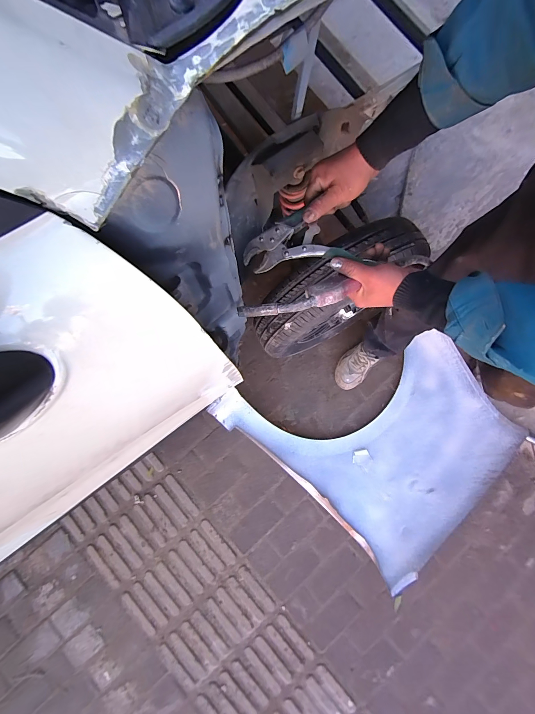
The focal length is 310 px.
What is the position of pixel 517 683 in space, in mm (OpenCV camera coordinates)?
(855, 1107, 1025)

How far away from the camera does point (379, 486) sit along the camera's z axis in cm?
106.7

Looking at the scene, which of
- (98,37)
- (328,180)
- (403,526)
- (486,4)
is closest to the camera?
(98,37)

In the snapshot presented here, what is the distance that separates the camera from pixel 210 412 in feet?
3.367

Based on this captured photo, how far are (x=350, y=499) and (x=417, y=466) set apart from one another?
26.2 cm

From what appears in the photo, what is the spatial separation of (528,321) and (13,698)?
5.470 feet

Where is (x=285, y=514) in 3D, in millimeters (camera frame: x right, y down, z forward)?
(69, 550, 1084)

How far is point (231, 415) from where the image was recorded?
104.9cm

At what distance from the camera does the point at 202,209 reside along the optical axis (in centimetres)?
26.0

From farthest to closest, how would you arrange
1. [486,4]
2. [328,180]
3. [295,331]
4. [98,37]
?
[295,331]
[328,180]
[486,4]
[98,37]

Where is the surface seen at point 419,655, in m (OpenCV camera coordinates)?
(0.523, 1.017, 1.044)

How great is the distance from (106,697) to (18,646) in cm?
32.5

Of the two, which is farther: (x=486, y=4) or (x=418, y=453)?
(x=418, y=453)

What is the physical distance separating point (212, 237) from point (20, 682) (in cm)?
152.0

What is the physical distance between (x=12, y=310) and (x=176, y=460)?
3.276 feet

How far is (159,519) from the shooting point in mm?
1082

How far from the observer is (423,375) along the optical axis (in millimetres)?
1113

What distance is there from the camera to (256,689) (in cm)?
100.5

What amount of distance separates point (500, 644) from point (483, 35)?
1.634 metres

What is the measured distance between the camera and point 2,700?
1013 millimetres

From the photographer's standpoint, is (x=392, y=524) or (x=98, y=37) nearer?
(x=98, y=37)

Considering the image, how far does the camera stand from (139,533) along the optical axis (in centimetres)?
108.4

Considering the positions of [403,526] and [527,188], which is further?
[403,526]
